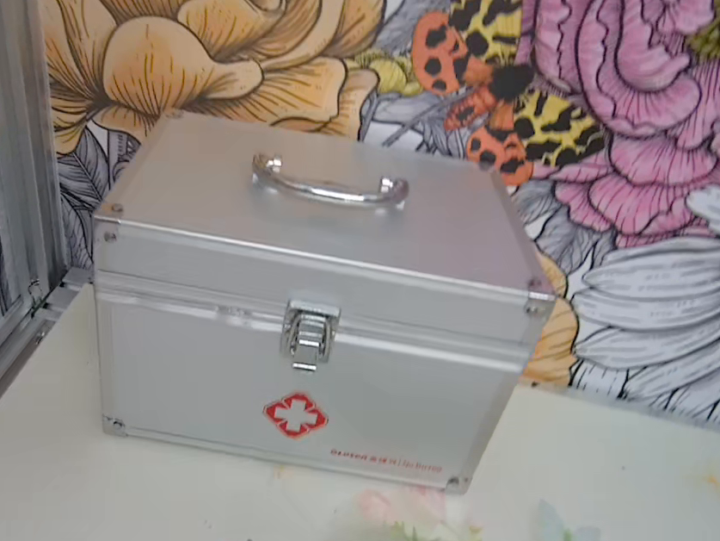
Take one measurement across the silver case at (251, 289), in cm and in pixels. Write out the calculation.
True size ~ 24.6 cm
Opposite edges: (95, 263), (538, 338)
Size in pixels = sqrt((538 - 95)**2 + (338 - 263)**2) = 449 px
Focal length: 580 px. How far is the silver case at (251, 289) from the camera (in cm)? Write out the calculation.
Distance from the camera = focal length * true size / size in pixels = 580 * 24.6 / 449 = 31.8 cm
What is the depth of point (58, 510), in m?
0.34
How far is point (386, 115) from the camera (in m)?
0.43
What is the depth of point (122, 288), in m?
0.33
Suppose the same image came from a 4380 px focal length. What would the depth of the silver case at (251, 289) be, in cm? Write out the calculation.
Distance from the camera = focal length * true size / size in pixels = 4380 * 24.6 / 449 = 240.0 cm
